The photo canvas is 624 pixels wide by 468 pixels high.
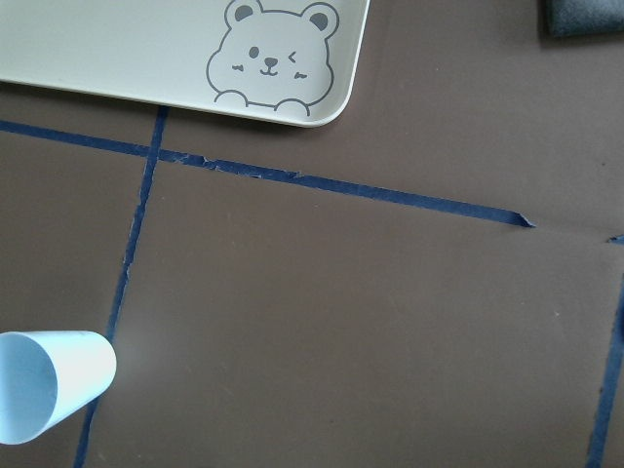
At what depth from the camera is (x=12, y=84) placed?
42.8cm

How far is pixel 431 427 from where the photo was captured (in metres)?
0.344

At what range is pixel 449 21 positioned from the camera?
36.5 centimetres

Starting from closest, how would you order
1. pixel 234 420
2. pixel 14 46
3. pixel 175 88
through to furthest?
1. pixel 234 420
2. pixel 175 88
3. pixel 14 46

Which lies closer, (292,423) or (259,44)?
(292,423)

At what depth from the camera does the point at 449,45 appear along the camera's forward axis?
0.364 metres

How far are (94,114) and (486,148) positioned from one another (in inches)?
13.51

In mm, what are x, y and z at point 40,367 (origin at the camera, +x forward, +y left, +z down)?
(373, 226, 112)

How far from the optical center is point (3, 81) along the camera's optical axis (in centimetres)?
42.2

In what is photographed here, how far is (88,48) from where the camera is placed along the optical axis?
1.367 feet

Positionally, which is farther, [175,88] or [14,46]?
[14,46]

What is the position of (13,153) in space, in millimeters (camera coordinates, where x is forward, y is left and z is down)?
(423, 282, -74)

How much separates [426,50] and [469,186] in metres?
0.117

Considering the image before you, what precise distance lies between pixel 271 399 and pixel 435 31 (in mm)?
327

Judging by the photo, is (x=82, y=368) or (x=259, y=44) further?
(x=259, y=44)

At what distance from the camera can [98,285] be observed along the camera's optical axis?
1.306 ft

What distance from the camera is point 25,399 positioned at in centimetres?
35.1

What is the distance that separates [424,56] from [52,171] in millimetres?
345

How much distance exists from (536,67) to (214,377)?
1.178 ft

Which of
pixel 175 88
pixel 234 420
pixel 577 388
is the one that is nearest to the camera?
pixel 577 388

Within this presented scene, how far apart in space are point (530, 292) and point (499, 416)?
9.6 cm

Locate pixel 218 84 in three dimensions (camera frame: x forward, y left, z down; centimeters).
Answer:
(39.3, 8.2, -12.9)

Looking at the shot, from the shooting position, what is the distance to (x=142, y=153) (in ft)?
1.314
